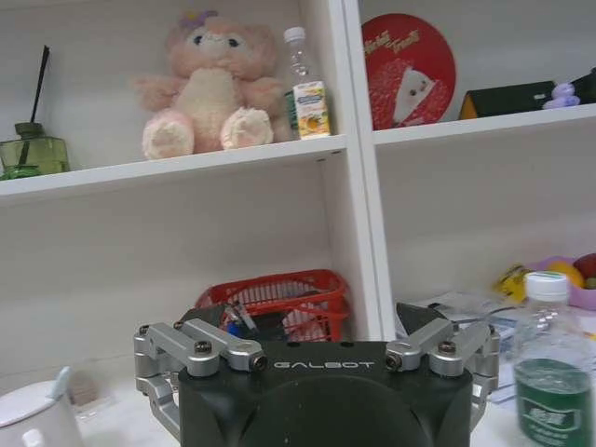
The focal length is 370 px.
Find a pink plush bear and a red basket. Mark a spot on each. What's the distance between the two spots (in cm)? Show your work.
Pink plush bear: at (220, 102), depth ≈ 57.0 cm
Red basket: at (311, 297), depth ≈ 55.9 cm
Difference across the image ≈ 33.5 cm
Depth difference = 57.0 - 55.9 = 1.1 cm
Total distance = √(difference across the image² + depth difference²) = √(33.5² + 1.1²) = 33.5 cm
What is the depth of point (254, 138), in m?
0.504
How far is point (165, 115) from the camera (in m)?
0.507
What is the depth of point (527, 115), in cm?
49.5
